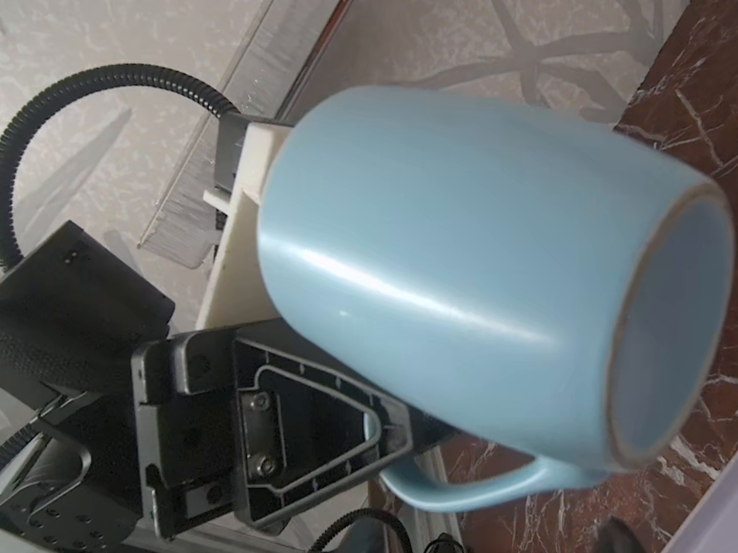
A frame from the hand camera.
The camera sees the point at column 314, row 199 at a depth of 5 inches.
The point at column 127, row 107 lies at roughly 25 inches from the camera.
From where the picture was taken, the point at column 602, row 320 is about 3 inches away.
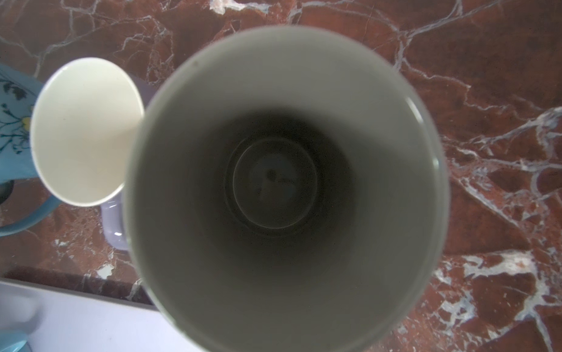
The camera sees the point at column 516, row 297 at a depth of 7 inches.
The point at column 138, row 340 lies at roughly 8 inches from the camera.
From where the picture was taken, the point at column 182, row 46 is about 8 inches away.
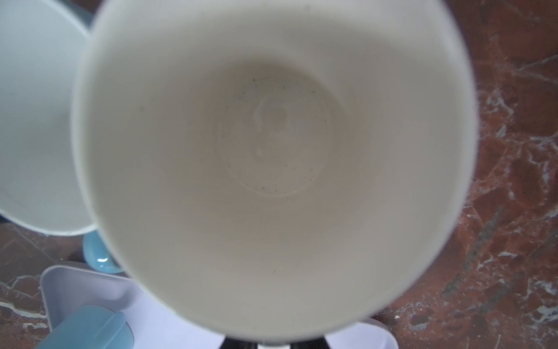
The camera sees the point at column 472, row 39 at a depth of 5 inches.
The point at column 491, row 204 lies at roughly 7 inches from the camera.
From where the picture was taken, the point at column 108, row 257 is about 4 inches away.
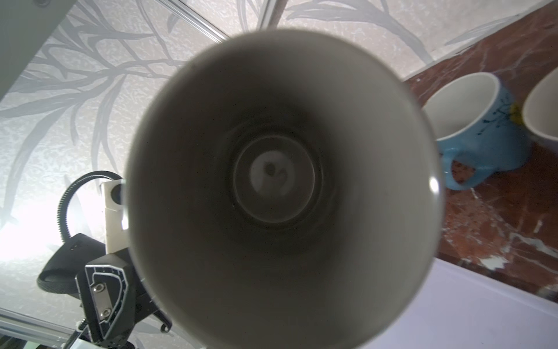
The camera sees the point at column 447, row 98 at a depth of 10 inches.
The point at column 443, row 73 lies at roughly 16 inches from the camera.
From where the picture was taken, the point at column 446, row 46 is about 17 inches away.
